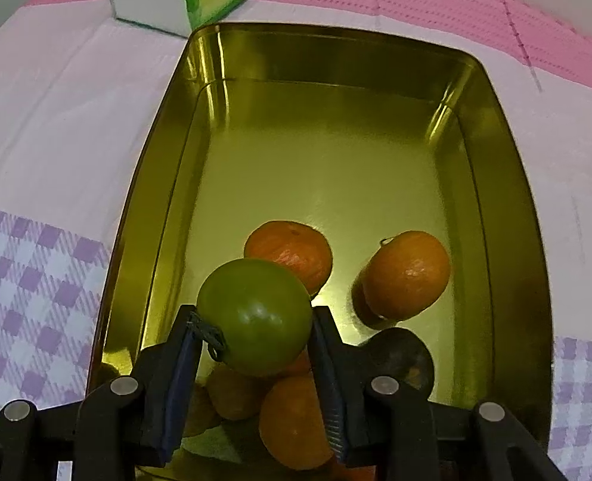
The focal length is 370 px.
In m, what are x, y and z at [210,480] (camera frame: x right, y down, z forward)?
(-0.035, 0.108, 0.136)

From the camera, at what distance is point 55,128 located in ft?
0.68

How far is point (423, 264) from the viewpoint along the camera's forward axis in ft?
0.47

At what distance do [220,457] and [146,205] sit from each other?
117 millimetres

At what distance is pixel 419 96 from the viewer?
22.6 centimetres

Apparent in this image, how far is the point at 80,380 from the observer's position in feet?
0.49

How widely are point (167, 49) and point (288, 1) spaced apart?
12.0cm

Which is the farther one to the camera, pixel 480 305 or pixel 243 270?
pixel 480 305

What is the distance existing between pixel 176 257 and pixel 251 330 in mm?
90

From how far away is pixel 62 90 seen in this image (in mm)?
222

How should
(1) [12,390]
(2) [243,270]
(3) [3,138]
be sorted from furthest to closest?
1. (3) [3,138]
2. (1) [12,390]
3. (2) [243,270]

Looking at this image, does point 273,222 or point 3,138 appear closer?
point 273,222

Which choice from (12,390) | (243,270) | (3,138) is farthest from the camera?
(3,138)

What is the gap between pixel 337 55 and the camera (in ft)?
0.67

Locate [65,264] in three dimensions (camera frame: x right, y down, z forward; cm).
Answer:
(-12.3, 1.4, 17.0)

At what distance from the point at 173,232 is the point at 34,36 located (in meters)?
0.29

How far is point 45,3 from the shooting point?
0.28 metres

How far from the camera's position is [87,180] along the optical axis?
0.19 m

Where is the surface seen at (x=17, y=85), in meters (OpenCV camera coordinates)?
(-0.233, -0.131, 0.226)

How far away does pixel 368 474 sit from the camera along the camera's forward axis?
0.389ft

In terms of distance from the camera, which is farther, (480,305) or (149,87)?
(149,87)

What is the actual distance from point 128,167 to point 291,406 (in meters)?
0.16

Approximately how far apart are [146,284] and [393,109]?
0.18 meters
